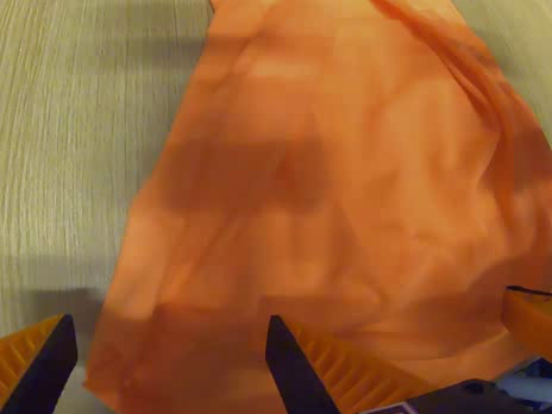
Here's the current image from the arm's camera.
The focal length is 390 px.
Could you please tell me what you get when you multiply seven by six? Seven multiplied by six is forty-two.
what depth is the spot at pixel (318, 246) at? Estimated at 200 mm.
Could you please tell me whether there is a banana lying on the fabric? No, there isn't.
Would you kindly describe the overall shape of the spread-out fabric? Irregular, wider towards the bottom
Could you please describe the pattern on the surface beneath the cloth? The surface has a pale, wood-like grain of fine streaks.
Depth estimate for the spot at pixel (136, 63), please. That's 196 mm.
